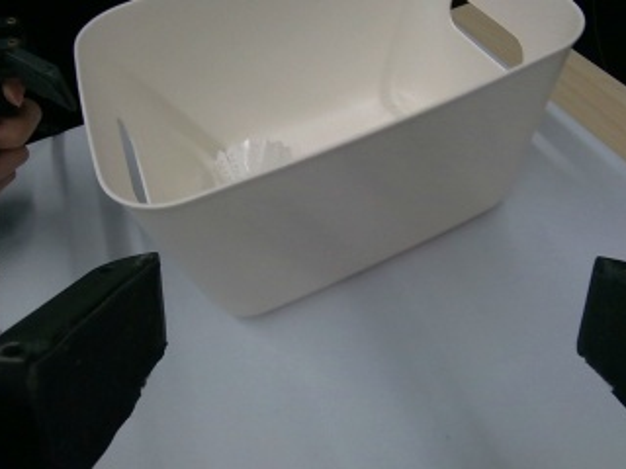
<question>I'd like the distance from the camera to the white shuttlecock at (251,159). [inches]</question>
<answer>14.7</answer>
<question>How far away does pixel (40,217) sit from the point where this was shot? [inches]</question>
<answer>15.1</answer>
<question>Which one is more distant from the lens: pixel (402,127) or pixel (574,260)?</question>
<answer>pixel (574,260)</answer>
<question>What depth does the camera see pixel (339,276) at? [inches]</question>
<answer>11.7</answer>
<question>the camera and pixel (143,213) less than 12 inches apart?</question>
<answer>Yes.</answer>
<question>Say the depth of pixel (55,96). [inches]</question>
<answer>9.7</answer>
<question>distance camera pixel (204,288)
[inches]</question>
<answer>10.2</answer>
